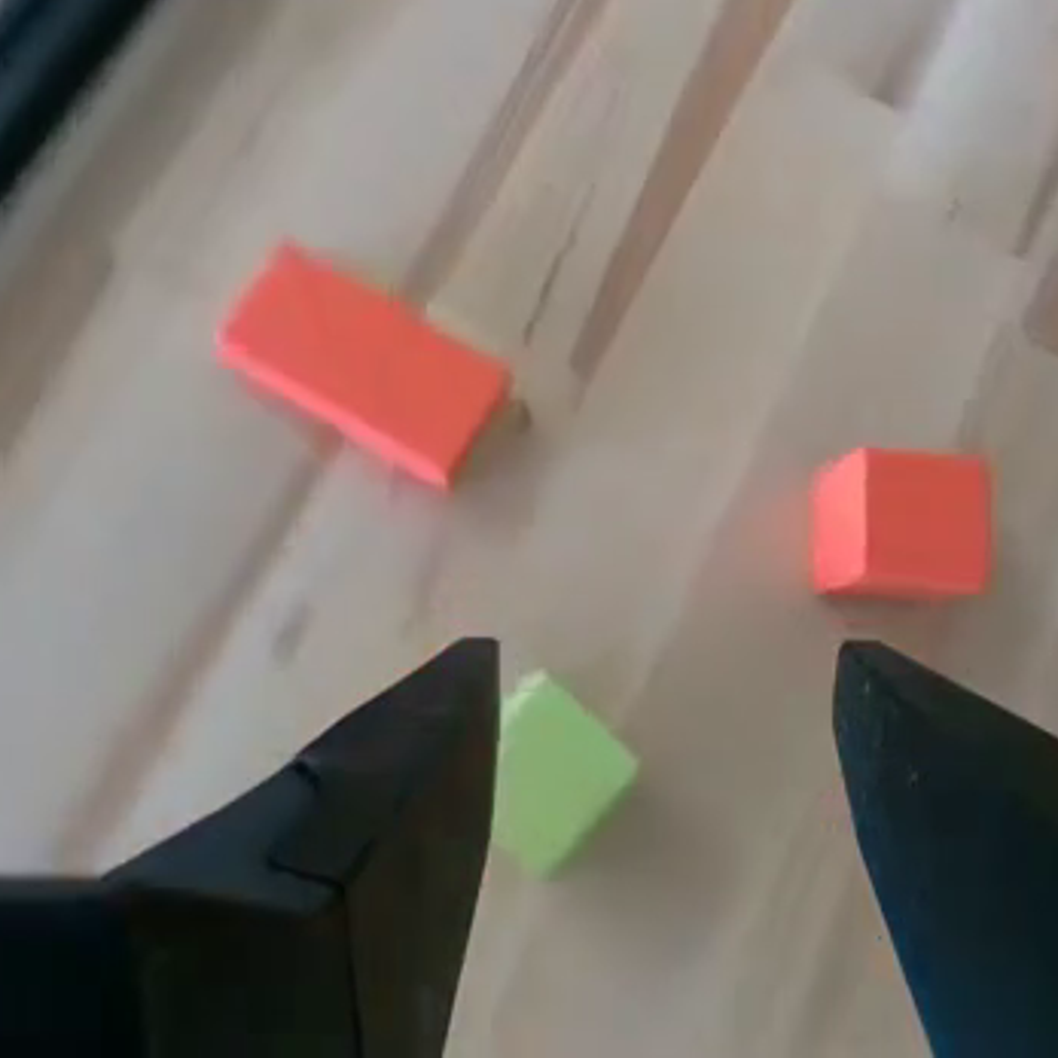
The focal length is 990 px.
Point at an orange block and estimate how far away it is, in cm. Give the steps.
Position in the image: (339, 352)
Edge pixels: (247, 293), (478, 431)
Apparent span = sqrt((478 - 247)^2 + (431 - 293)^2) = 269 px
Actual span: about 6.0 cm
Distance = focal length * actual span / apparent span = 990 * 6.0 / 269 = 22.1 cm
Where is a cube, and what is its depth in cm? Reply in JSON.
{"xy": [565, 772], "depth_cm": 19.5}
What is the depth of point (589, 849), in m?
0.222
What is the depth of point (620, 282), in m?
0.252
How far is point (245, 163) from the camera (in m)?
0.243
